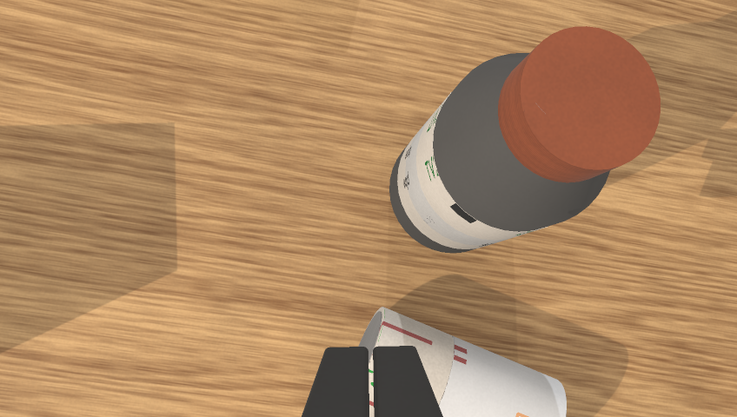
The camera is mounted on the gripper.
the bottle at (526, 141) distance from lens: 13.5 cm.
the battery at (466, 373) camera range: 19.4 cm.
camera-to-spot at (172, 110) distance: 22.4 cm.
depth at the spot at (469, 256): 23.2 cm.
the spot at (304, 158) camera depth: 22.8 cm.
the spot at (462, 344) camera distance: 20.2 cm.
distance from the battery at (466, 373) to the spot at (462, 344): 1.1 cm.
